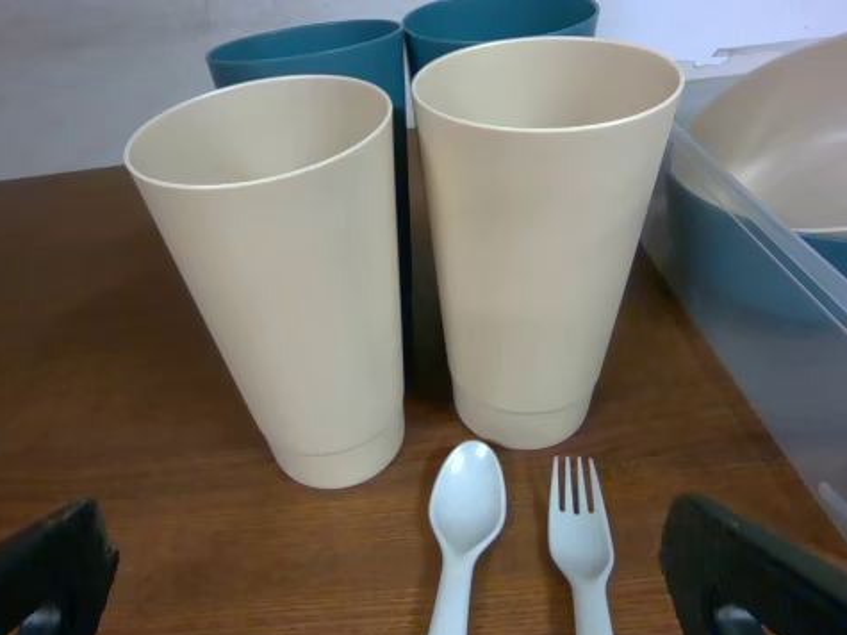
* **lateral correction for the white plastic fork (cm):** 8.0 right
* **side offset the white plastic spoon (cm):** 3.4 right
